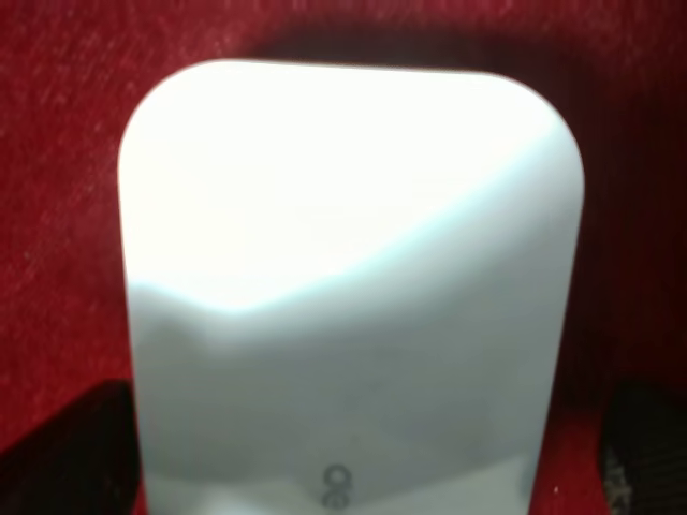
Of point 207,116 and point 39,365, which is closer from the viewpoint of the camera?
point 207,116

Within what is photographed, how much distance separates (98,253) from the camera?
121mm

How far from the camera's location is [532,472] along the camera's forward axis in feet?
0.325

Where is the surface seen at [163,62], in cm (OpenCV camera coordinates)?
(-3.0, -3.2, 10.6)

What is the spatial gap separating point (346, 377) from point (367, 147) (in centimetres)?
3.3

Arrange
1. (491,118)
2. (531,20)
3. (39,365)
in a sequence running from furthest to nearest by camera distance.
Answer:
(39,365) > (531,20) > (491,118)

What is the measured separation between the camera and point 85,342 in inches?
5.06

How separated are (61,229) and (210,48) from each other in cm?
4.3

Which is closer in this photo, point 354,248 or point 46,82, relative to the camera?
point 354,248

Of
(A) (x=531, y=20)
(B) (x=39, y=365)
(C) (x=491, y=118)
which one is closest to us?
(C) (x=491, y=118)

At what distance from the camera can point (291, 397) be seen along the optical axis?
9.5 cm

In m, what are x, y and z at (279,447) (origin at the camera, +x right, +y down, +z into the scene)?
(-0.010, 0.028, 0.097)

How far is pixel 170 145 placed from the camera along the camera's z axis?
84mm

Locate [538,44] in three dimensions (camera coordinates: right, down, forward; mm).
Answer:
(30, -34, 104)

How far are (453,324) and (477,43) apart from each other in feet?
0.151

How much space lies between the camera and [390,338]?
3.59 inches

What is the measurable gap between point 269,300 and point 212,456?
27mm

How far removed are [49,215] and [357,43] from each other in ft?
0.205

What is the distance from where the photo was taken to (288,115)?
8.2 centimetres

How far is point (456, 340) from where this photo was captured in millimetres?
91

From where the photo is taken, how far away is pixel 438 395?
3.70 inches

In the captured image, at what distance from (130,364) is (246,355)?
4.8cm
